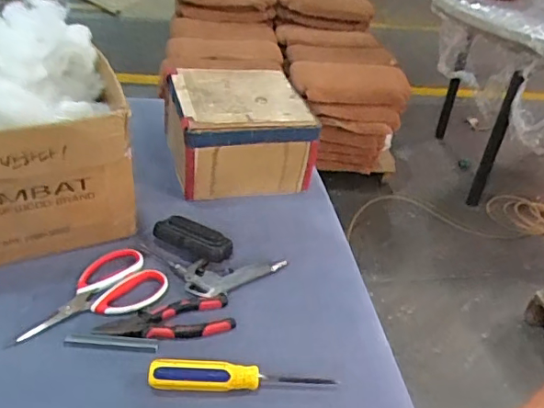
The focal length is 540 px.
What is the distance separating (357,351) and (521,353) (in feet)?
4.080

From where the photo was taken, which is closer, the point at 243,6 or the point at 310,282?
the point at 310,282

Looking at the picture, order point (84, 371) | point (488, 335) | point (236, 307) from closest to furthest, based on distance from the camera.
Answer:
point (84, 371) → point (236, 307) → point (488, 335)

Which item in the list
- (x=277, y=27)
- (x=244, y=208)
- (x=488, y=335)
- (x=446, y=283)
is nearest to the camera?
(x=244, y=208)

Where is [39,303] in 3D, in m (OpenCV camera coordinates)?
(-0.284, 0.122, 0.658)

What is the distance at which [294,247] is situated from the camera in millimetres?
769

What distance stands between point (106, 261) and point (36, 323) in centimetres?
10.9

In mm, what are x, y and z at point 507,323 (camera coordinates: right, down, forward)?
(769, 388, 1762)

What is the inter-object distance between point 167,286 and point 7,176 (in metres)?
0.226

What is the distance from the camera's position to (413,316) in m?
1.751

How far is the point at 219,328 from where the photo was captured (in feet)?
2.089

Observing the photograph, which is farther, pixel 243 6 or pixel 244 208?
pixel 243 6

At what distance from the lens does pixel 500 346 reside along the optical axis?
5.516 ft

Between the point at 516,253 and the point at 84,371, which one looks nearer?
the point at 84,371

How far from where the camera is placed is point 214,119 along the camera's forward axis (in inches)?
32.06

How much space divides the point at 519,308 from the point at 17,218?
1673 millimetres

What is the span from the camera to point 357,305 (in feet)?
2.399

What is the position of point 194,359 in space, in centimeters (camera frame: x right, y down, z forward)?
(-8.3, 16.6, 57.5)

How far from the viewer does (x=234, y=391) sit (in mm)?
567

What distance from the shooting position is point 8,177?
61.2 centimetres

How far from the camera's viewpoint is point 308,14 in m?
2.568

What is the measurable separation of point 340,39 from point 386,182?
692 millimetres

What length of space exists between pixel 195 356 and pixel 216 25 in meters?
1.949
